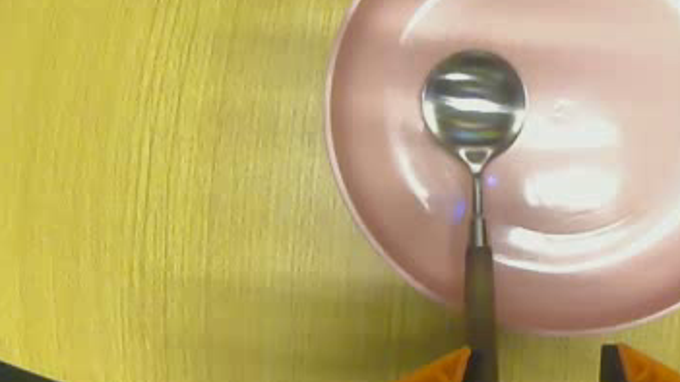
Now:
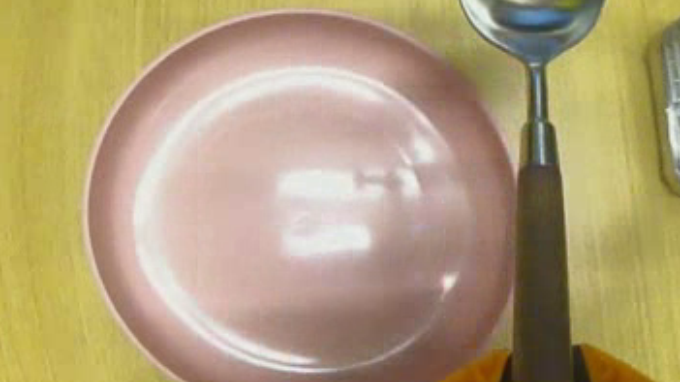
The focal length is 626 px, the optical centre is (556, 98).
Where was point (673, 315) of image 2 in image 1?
out of view
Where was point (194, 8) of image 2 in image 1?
out of view
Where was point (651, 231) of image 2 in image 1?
out of view
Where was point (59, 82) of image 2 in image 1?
out of view
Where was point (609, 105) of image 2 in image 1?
out of view
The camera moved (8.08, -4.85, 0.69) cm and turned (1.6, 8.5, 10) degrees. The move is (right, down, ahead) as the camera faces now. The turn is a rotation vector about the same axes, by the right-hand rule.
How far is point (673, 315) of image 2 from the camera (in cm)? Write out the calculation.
Match in image 1: out of view, so can't triangulate
Depth ≈ 31.0 cm
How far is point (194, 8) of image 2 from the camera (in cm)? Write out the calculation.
Match in image 1: out of view, so can't triangulate
Depth ≈ 28.0 cm
